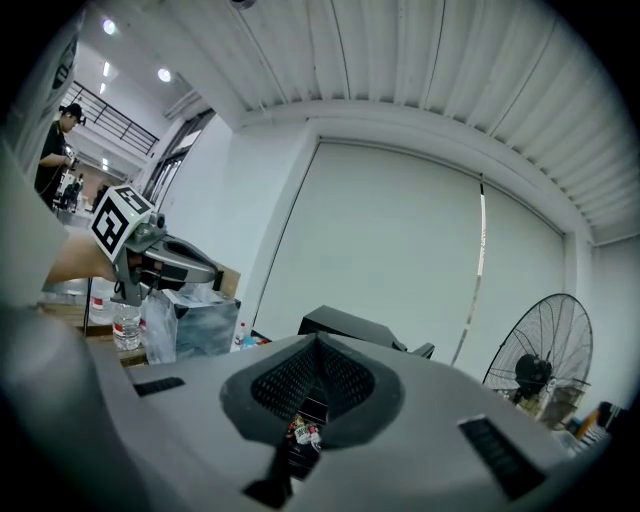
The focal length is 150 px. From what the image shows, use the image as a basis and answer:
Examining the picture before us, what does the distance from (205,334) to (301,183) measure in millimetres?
1419

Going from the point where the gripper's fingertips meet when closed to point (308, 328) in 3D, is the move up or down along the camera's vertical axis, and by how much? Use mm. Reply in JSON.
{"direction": "down", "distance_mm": 191}

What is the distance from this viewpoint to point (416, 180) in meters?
1.088

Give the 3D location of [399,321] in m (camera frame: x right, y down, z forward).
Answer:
(0.575, 0.469, 0.981)

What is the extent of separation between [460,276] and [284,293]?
141.3cm

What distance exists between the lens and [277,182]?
1156 millimetres

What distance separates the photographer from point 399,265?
3.402 ft

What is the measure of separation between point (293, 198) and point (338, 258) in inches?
26.59

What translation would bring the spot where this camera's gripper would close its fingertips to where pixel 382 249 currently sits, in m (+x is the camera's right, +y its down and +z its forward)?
(0.470, -0.110, 0.975)

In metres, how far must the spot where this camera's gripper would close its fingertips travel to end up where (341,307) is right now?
1.053

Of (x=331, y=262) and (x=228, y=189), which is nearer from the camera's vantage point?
(x=331, y=262)

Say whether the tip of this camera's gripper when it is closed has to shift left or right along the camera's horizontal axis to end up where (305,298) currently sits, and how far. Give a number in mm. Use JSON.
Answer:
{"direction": "left", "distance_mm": 112}

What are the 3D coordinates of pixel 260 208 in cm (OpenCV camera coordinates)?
(-48.9, -39.7, 115.2)

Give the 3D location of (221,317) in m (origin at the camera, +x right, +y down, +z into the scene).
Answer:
(-0.667, 0.407, 0.874)

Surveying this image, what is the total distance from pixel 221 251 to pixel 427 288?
1.698 meters

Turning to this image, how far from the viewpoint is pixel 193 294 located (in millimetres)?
1019

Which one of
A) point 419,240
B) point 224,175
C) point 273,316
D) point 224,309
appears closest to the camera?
point 224,309

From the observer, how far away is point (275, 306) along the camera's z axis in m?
1.220

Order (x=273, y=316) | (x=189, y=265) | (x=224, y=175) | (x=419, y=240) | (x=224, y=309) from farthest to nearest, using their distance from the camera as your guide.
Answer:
(x=224, y=175) → (x=273, y=316) → (x=419, y=240) → (x=224, y=309) → (x=189, y=265)

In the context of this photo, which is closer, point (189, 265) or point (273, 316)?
point (189, 265)

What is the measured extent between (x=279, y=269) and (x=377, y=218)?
35.53 inches

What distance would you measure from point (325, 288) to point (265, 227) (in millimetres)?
658

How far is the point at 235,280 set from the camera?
108.2 cm

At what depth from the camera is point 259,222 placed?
3.717 ft

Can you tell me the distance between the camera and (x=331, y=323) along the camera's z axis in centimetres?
53.3

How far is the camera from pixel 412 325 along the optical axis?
3.130 ft
